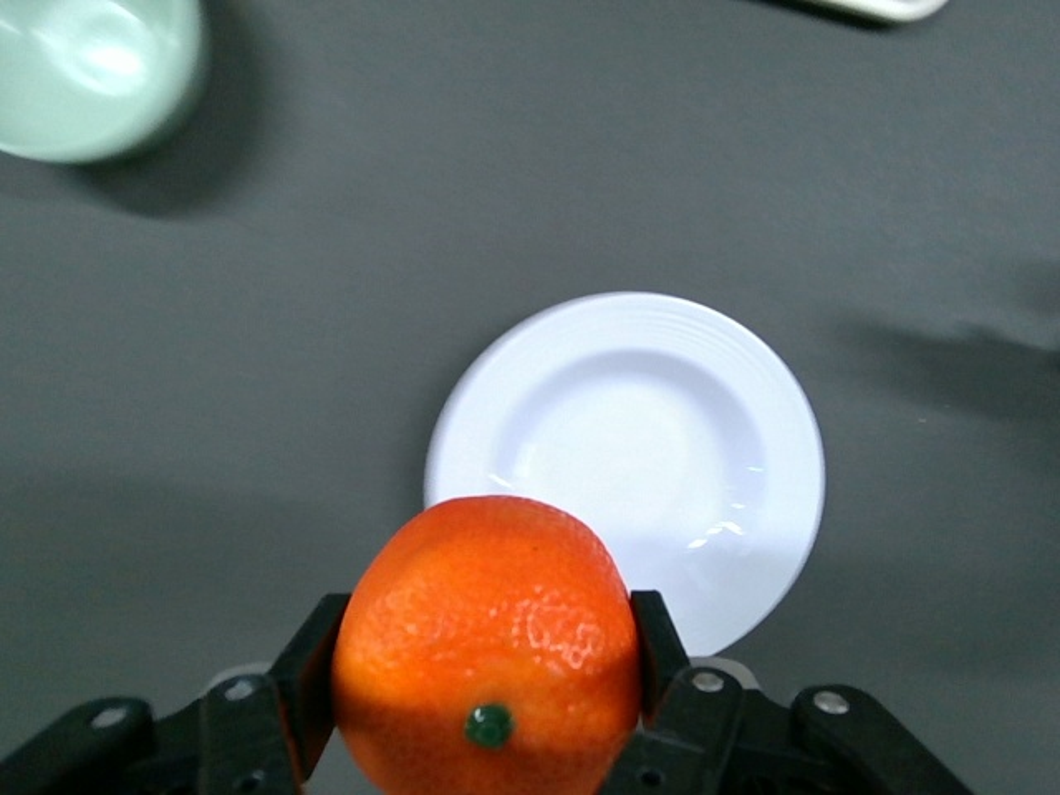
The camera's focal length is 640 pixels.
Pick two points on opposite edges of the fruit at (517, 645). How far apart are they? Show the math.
Actual size ≈ 6.0 cm
Endpoints: (337, 645), (638, 645)
Apparent size = 638 - 337 = 301 px
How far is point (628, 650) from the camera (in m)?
0.127
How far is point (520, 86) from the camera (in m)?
0.359
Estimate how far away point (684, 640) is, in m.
0.391
